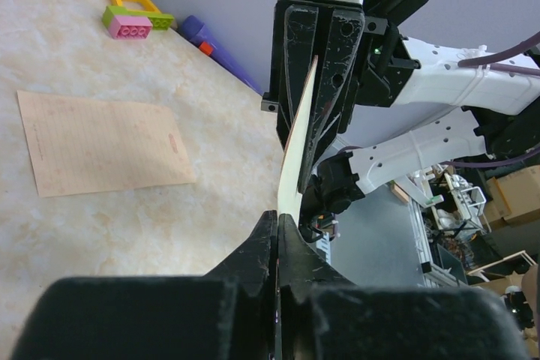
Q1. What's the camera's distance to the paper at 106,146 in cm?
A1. 43.3

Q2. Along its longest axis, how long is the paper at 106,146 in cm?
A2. 20.4

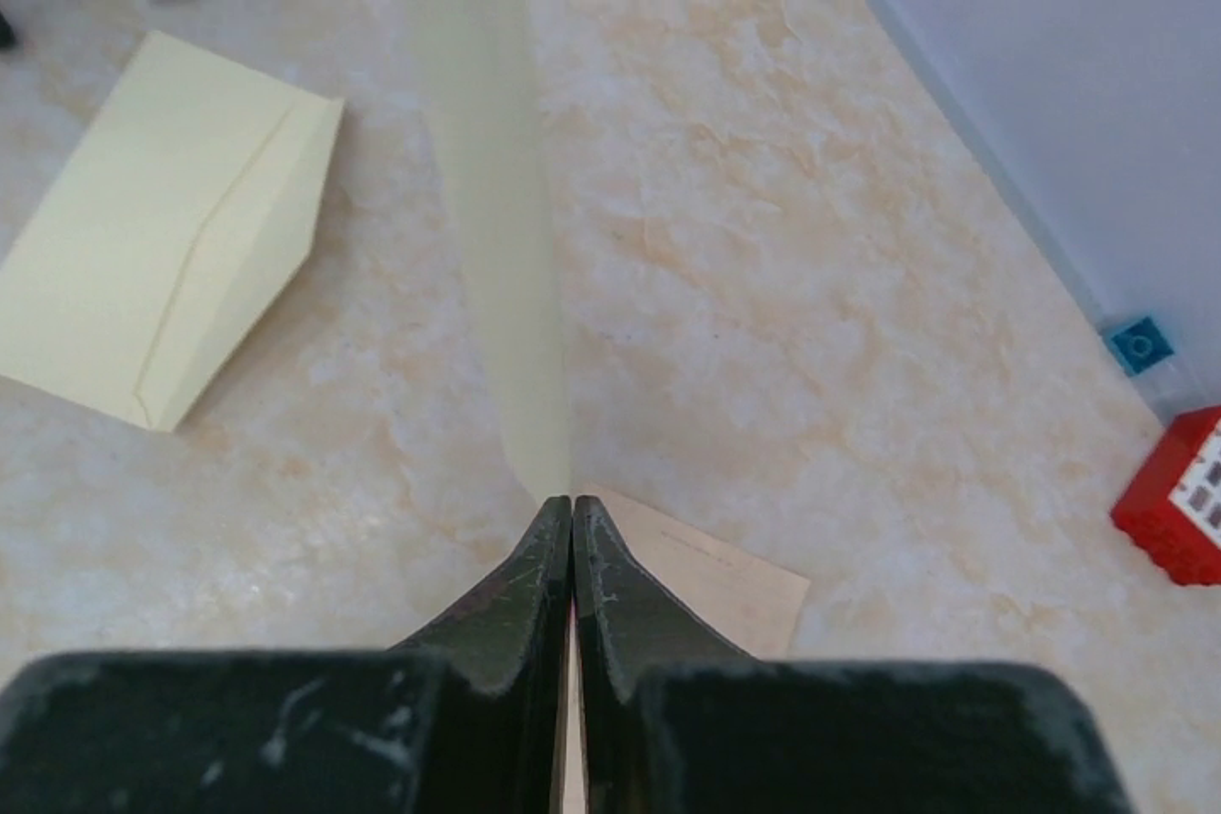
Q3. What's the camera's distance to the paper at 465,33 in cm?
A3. 47.0

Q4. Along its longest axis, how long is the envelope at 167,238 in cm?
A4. 21.7

